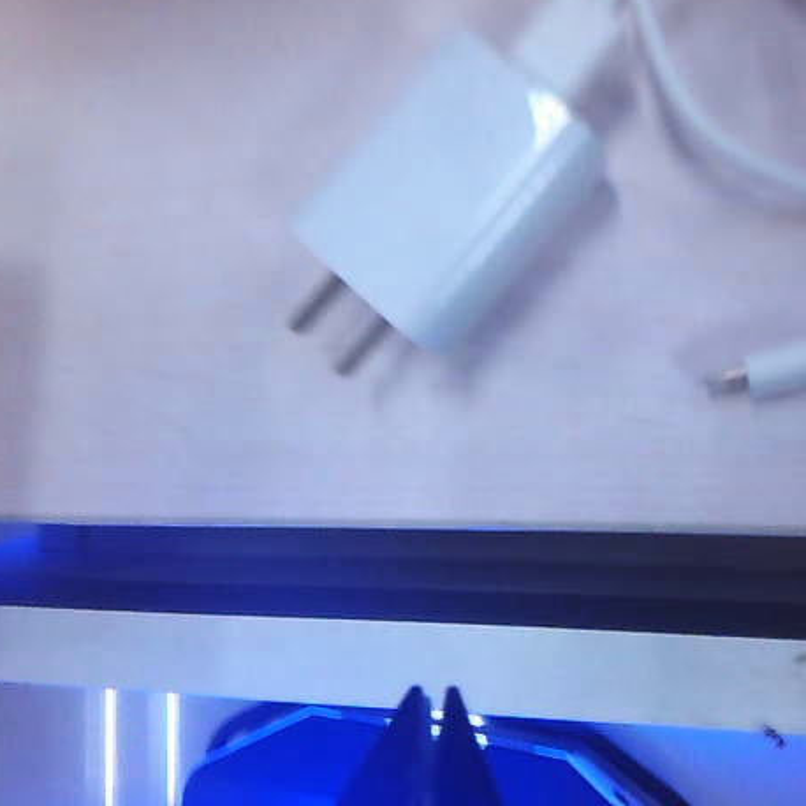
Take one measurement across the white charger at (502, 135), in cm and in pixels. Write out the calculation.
True size ≈ 6.6 cm
Opposite edges: (361, 297), (612, 11)
Size in the image = sqrt((612 - 361)^2 + (297 - 11)^2) = 381 px
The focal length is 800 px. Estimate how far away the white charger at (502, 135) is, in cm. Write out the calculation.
Depth = focal length * true size / size in the image = 800 * 6.6 / 381 = 13.9 cm
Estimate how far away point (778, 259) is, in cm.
14.7
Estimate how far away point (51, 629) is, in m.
0.167
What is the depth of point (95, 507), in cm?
17.5
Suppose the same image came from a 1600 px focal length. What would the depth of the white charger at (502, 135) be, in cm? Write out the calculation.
Depth = focal length * true size / size in the image = 1600 * 6.6 / 381 = 27.7 cm
